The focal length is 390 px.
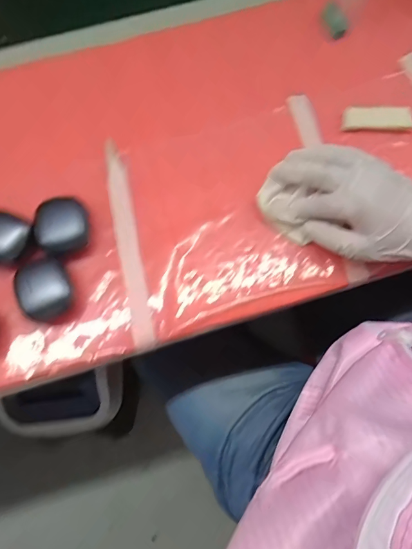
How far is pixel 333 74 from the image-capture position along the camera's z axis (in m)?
0.43

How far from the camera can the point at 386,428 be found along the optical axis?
22.4 centimetres

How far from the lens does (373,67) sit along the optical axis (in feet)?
1.43

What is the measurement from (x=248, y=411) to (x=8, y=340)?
0.29 m

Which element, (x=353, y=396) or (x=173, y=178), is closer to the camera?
(x=353, y=396)

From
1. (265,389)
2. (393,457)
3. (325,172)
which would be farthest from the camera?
(265,389)

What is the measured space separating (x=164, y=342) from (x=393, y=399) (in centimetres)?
19.4

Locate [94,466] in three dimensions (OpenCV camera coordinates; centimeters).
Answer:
(-28.3, 48.8, 98.9)

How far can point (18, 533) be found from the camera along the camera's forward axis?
843 mm

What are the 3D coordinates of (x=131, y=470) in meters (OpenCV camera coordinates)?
(-0.195, 0.515, 1.021)

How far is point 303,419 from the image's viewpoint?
372mm

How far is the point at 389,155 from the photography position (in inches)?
16.18

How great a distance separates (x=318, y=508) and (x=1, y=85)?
0.49 meters

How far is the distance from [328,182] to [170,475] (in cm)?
95.4

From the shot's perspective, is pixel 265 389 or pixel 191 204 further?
pixel 265 389

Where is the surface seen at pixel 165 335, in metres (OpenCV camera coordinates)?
(-0.037, 0.055, 0.355)

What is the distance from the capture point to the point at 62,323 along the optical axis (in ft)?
1.17

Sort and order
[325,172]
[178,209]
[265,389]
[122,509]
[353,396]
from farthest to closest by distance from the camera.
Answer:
[122,509], [265,389], [178,209], [325,172], [353,396]

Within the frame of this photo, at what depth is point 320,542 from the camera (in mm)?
189

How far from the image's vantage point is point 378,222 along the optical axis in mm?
320

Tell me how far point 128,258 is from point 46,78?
0.765ft

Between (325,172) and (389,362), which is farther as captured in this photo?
(325,172)

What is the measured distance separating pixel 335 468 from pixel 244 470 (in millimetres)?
276
